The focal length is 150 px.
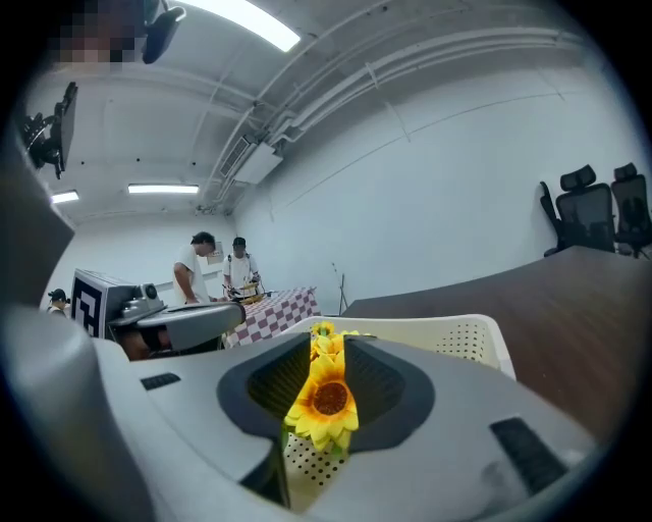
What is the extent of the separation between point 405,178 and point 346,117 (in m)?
1.222

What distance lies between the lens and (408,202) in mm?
1502

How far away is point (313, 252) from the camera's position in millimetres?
2369

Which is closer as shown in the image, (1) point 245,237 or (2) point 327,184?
(2) point 327,184

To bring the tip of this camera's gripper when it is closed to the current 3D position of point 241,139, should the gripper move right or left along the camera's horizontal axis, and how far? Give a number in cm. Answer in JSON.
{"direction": "left", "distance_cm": 115.1}

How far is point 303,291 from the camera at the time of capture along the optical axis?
1.574 meters

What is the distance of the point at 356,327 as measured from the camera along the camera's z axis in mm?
278

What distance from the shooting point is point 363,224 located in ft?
6.059

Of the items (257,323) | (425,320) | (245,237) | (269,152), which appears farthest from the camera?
(245,237)

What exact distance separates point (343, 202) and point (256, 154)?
1.484 meters

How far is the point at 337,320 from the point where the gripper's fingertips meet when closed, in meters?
0.224

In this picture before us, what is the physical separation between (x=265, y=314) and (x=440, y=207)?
191.5 cm

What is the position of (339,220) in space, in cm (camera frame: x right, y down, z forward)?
(16.9, -49.0, 202.1)

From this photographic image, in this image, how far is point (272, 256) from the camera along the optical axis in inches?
117.64

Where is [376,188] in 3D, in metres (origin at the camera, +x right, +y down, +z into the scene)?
(0.579, -0.812, 1.669)

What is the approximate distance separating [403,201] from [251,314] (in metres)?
1.844

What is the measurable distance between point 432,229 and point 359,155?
4.090 feet

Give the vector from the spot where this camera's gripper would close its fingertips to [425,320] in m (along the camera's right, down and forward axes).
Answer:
(0.151, 0.040, 0.087)

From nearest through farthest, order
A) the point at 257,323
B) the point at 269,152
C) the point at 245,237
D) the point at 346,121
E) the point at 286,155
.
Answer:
the point at 257,323 → the point at 346,121 → the point at 269,152 → the point at 286,155 → the point at 245,237

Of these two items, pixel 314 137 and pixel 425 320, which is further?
pixel 314 137

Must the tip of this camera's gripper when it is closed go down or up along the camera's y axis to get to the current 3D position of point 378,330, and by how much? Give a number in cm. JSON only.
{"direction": "down", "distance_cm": 7.5}

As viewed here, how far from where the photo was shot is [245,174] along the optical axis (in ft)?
7.361

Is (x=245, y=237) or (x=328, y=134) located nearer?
(x=328, y=134)

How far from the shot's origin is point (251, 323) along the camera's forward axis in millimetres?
1015

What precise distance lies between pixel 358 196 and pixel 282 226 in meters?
1.484

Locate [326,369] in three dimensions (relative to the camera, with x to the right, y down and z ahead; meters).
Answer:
(-0.001, 0.115, 0.137)

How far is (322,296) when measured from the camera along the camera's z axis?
2.414 metres
